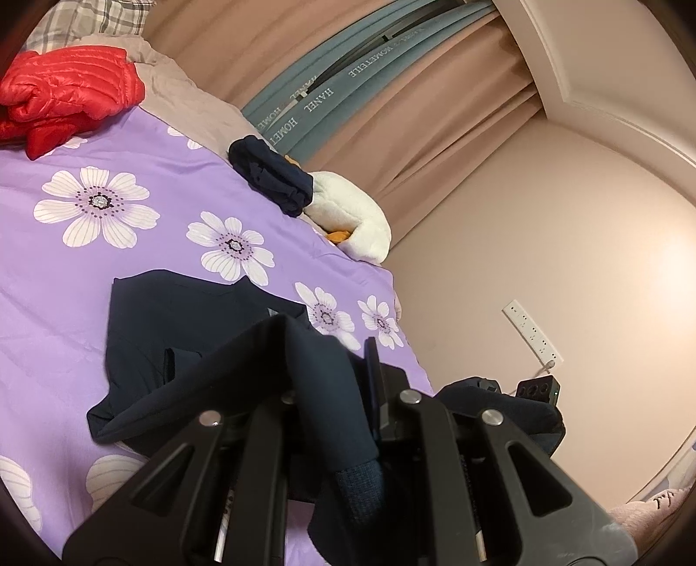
pixel (542,176) vs pixel (353,267) depth delta: 0.314 m
Euclidean pixel (542,176)–the power strip at pixel (533,333): 1.063 m
measured depth of the power strip at pixel (533,333): 1.058 m
pixel (128,374)-pixel (198,82) closer to camera: pixel (128,374)
closer to viewer pixel (300,215) vs pixel (458,306): pixel (300,215)
pixel (322,48) observed depth: 0.996 m
straight-line distance pixel (322,48) to pixel (353,267): 1.151 m
